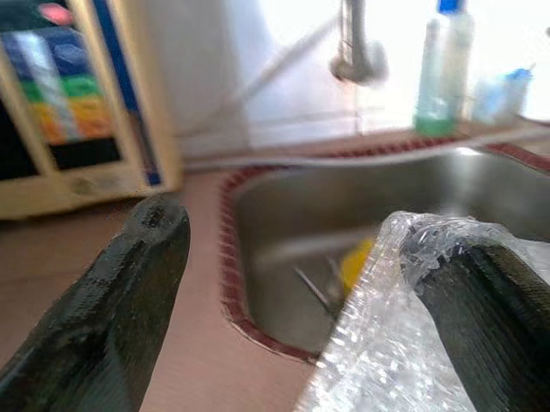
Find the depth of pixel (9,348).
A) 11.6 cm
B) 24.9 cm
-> B
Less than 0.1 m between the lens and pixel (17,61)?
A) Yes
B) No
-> B
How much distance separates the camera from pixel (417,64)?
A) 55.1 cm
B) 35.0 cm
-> A
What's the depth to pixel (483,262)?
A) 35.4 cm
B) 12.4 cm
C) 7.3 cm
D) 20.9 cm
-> C
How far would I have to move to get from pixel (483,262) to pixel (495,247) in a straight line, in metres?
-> 0.006 m
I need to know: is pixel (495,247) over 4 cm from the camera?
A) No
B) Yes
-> B
